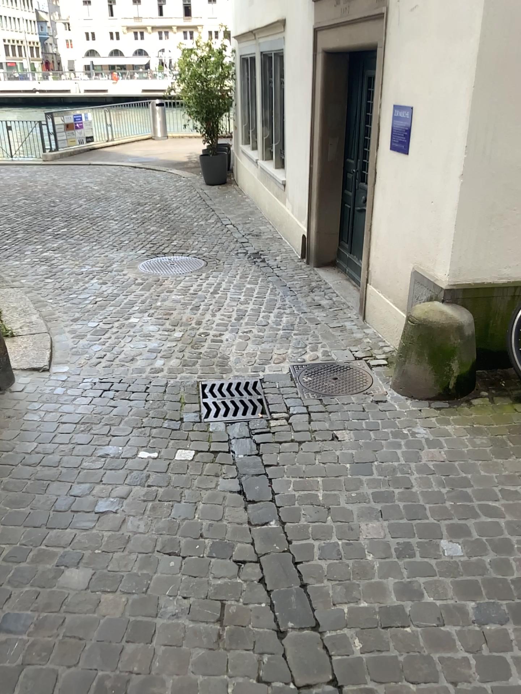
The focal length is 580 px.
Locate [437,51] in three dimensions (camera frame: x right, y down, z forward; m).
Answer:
(0.95, -1.54, 3.09)

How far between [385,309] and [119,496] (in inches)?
94.9

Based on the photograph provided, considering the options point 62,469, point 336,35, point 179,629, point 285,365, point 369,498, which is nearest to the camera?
point 179,629

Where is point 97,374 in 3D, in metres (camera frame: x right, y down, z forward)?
(-1.02, 0.22, 3.64)

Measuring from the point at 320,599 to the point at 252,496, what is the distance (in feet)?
2.07

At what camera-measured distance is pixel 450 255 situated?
129 inches

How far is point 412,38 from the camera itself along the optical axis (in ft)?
11.0

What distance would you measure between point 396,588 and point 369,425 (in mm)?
1142

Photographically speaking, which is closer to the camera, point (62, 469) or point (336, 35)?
point (62, 469)

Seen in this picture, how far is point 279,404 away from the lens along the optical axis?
131 inches

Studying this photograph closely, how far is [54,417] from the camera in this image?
3117 mm

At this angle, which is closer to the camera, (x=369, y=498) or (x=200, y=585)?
(x=200, y=585)

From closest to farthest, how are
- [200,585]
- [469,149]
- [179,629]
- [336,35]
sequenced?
[179,629] → [200,585] → [469,149] → [336,35]

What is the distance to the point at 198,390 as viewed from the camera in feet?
11.4

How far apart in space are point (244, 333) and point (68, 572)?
2500 millimetres

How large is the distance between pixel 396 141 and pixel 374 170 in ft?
1.08

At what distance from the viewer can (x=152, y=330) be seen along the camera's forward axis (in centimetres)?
434

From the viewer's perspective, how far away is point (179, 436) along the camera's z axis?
2973mm

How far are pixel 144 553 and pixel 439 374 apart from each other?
1888 mm

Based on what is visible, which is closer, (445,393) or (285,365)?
(445,393)

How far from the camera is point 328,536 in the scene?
2.24 meters

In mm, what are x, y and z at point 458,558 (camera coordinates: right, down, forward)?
(714, 786, 2070)

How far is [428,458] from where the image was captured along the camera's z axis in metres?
2.69
